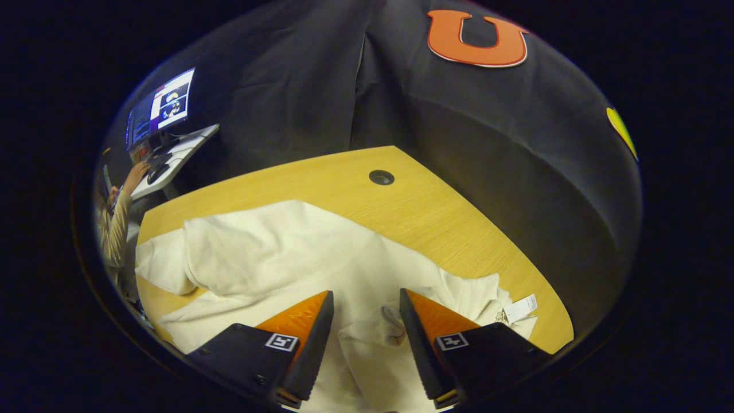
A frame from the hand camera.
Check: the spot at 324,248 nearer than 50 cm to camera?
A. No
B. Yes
B
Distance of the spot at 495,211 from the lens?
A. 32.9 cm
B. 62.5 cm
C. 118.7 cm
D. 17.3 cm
A
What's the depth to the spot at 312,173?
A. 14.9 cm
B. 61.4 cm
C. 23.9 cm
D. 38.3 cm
D
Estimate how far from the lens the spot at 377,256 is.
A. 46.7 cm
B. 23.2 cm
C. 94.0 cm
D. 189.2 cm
B
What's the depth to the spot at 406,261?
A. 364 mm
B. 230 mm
B
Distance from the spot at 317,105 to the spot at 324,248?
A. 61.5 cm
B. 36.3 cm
A
